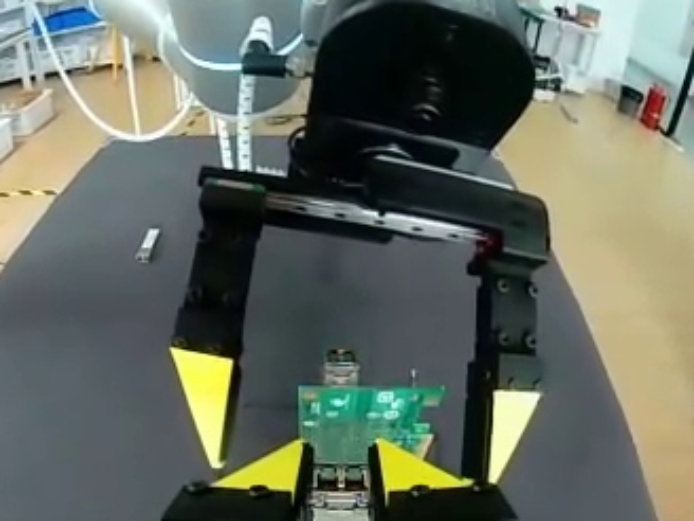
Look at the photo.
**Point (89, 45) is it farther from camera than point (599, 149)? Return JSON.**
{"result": true}

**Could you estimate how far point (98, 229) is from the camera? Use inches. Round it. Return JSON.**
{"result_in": 20}

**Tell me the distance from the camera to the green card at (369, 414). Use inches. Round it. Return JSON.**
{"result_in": 8}

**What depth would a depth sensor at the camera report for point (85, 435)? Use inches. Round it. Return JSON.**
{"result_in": 12}

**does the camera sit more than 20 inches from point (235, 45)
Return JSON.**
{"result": false}

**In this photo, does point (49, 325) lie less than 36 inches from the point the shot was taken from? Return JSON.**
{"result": true}

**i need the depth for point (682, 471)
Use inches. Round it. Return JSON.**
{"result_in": 38}

